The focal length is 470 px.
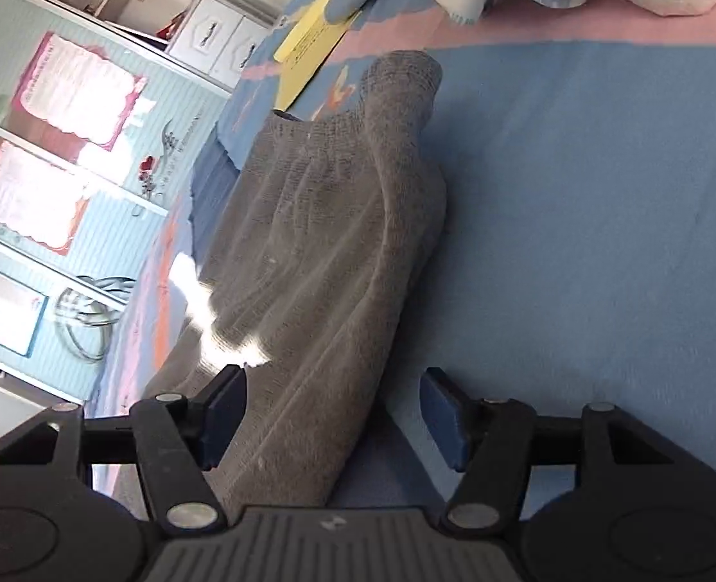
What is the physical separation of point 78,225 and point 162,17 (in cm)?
133.8

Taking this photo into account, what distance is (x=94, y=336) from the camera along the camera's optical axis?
2.43 metres

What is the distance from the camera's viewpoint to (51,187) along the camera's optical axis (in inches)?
82.80

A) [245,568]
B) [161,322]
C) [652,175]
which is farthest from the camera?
[161,322]

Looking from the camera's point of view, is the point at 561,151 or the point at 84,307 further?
the point at 84,307

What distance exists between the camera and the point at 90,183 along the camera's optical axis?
2178mm

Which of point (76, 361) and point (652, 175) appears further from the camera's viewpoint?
point (76, 361)

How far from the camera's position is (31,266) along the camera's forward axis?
7.150 ft

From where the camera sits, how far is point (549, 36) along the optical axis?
0.635 ft

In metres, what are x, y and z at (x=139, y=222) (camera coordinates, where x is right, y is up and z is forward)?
(-1.161, 0.355, 2.349)

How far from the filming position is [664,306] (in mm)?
114

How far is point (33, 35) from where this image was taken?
177.8 cm

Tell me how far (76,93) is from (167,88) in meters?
0.49

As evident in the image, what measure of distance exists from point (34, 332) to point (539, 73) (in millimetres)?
2869

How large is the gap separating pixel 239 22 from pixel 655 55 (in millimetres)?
2509

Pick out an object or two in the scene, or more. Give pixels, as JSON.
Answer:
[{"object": "sweater", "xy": [321, 262]}]

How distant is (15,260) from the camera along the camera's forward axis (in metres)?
2.13

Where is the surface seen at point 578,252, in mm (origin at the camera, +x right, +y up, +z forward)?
(73, 12, 147)
